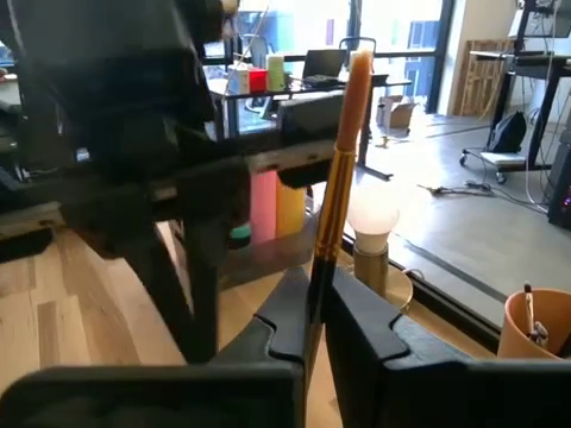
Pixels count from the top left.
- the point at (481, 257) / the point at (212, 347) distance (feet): 7.5
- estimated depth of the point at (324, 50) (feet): 9.1
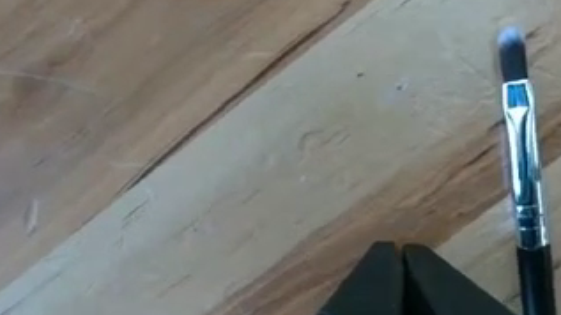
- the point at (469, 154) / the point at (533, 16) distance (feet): 0.1
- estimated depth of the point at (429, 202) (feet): 0.3
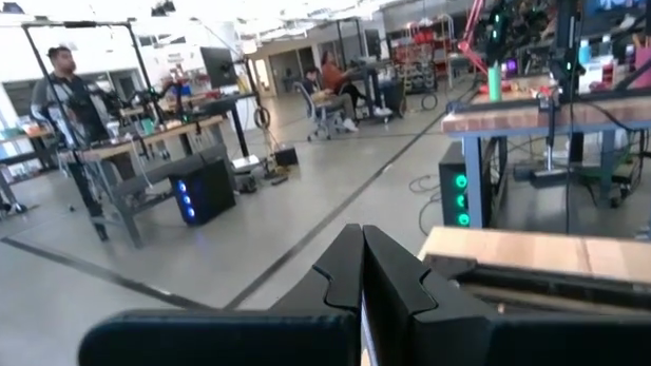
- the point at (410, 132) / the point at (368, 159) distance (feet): 3.6
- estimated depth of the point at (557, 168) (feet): 6.5
